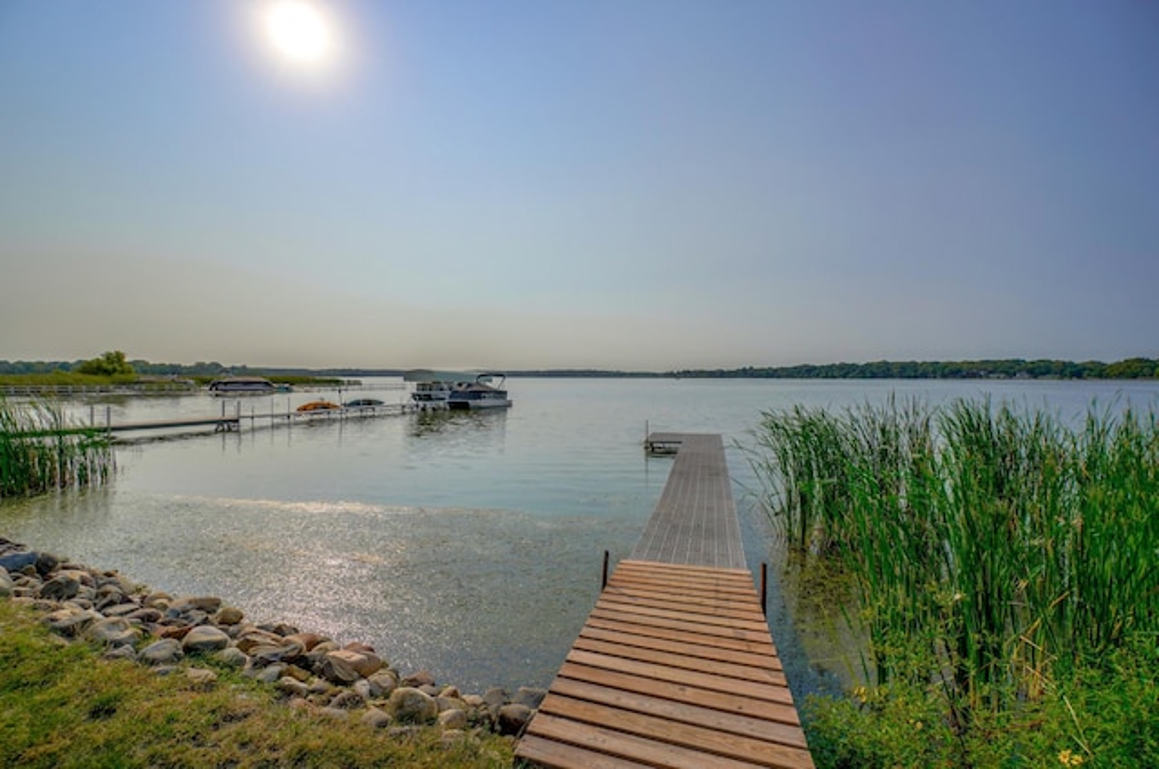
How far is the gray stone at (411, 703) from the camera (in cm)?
326.0
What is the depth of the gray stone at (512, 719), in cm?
335.2
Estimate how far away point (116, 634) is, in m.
3.750
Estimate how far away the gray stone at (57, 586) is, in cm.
479.3
